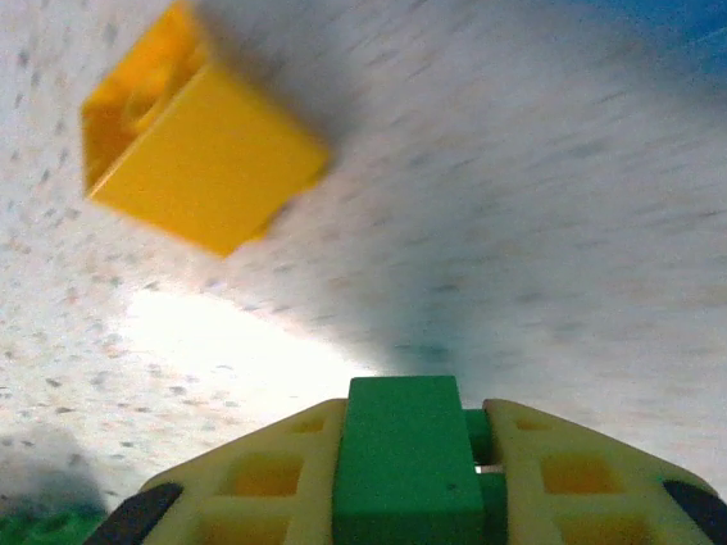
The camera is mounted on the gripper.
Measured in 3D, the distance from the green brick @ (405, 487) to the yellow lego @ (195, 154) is 6.1 cm.
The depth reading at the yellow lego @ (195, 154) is 8.3 cm.
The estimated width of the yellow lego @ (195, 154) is 4.3 cm.
